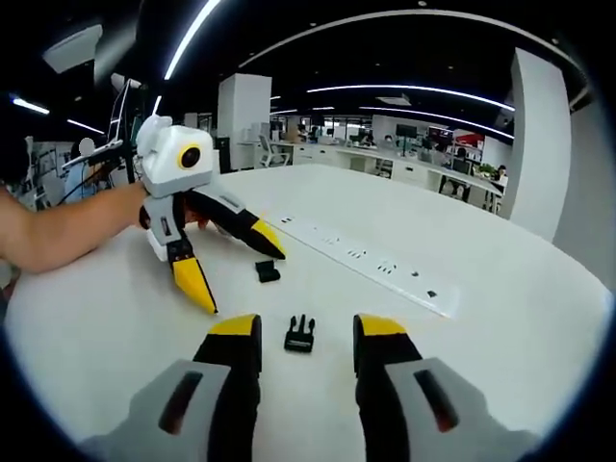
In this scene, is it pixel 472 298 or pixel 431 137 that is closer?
pixel 472 298

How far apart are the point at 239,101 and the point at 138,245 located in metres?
4.74

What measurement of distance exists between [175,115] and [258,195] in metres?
6.11

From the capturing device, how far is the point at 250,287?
191 millimetres

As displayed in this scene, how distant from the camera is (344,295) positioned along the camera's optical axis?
0.623ft

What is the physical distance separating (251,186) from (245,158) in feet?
13.99

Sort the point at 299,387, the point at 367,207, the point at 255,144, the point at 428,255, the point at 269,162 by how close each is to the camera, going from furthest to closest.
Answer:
1. the point at 255,144
2. the point at 269,162
3. the point at 367,207
4. the point at 428,255
5. the point at 299,387

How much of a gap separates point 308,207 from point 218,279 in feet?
0.86

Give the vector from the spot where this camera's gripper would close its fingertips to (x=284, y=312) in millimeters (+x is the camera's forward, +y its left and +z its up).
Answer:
(38, 32, -18)

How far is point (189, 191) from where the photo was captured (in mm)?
202

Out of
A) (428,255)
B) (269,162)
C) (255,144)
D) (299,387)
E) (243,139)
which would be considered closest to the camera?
(299,387)

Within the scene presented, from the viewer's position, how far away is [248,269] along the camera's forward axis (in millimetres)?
216

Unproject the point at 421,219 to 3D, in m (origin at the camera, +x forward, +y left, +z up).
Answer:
(0.404, -0.256, 0.020)

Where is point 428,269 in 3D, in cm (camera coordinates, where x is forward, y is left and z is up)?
(23.3, -16.3, -5.4)

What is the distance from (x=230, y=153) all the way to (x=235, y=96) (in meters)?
1.38

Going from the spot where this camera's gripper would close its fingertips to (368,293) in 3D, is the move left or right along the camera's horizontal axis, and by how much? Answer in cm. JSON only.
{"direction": "right", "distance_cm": 5.1}

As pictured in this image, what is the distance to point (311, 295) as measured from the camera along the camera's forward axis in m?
0.19

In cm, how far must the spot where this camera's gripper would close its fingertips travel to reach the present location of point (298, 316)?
4.4

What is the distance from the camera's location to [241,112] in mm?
3867

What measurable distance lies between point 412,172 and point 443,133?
3442 millimetres

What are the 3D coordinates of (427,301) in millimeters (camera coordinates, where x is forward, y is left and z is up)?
(177, -128, -78)

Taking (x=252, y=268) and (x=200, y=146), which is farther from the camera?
(x=252, y=268)

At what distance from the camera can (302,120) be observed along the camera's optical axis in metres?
5.12

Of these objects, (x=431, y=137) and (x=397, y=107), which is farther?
(x=397, y=107)

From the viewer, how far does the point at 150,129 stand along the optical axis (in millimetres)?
140

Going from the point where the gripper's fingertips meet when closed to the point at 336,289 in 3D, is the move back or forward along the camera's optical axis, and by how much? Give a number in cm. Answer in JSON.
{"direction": "forward", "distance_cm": 7.0}

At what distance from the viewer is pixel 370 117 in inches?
181.13
